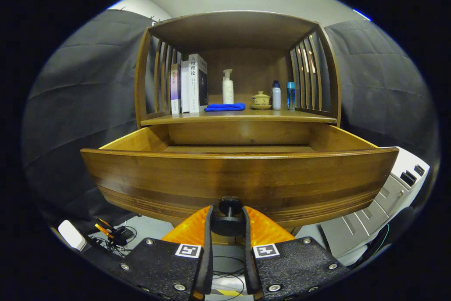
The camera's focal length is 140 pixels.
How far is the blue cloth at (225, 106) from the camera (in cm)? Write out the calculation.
Real size ≈ 14.4 cm
Edge pixels: (206, 107), (245, 106)
Size in pixels = √((245 − 206)² + (107 − 106)²) = 39 px
Distance from the camera = focal length × real size ÷ size in pixels = 140 × 14.4 ÷ 39 = 51.7 cm
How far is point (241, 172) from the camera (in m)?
0.139
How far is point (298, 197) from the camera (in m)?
0.144
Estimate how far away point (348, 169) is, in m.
0.127
